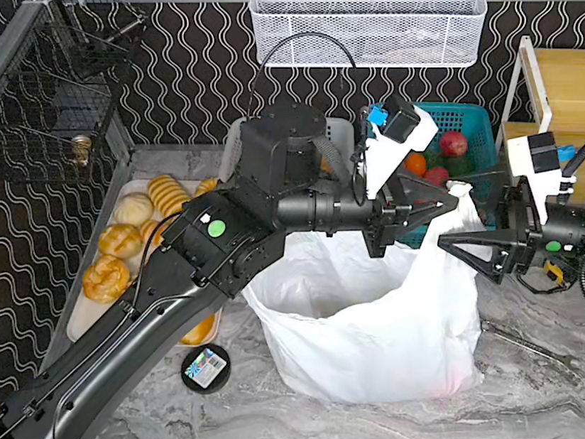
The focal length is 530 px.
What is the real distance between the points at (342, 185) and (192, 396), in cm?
55.6
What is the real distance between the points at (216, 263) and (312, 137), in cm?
12.9
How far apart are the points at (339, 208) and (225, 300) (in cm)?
13.3
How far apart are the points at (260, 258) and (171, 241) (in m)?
0.076
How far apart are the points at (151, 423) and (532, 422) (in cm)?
61.1
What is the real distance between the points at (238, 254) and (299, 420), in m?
0.513
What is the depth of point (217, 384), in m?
0.872
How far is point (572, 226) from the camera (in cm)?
56.5
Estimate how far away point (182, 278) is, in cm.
43.0
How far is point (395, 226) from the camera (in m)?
0.496
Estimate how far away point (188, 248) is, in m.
0.444
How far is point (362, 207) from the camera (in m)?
0.506
